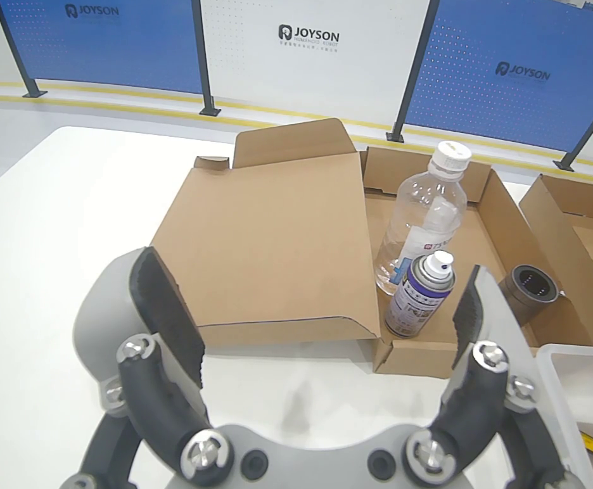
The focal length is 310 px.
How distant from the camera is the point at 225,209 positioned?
0.42 metres

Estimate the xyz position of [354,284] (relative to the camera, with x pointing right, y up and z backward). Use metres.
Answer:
(0.057, -0.039, -0.295)

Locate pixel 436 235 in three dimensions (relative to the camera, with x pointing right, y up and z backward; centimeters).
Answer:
(13.2, 0.9, -27.8)

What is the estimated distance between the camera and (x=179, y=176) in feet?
1.62

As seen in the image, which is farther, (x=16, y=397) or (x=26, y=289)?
(x=26, y=289)

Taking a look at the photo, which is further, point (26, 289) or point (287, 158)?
point (287, 158)

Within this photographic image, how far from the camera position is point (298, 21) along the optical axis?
1916 mm

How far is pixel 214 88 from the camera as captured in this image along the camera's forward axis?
2296mm

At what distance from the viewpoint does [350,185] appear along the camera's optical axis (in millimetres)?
405

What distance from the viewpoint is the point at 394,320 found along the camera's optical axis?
311 mm

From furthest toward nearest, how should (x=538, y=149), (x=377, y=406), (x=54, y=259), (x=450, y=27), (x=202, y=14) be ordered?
1. (x=538, y=149)
2. (x=202, y=14)
3. (x=450, y=27)
4. (x=54, y=259)
5. (x=377, y=406)

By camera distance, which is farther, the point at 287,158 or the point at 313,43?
the point at 313,43

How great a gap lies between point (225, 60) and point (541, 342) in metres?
2.44

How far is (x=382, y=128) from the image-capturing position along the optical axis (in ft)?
7.66

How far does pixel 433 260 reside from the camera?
254 millimetres

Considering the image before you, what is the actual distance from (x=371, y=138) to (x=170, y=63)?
5.100 feet

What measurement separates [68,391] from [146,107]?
8.342 ft

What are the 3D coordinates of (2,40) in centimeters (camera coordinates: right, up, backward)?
(-225.1, 155.3, -225.5)

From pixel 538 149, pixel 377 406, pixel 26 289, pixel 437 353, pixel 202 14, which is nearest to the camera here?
pixel 437 353

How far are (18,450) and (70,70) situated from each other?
2988 mm

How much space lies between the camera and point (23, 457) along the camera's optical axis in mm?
233

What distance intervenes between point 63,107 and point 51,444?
2932 millimetres

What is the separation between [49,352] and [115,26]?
101.60 inches
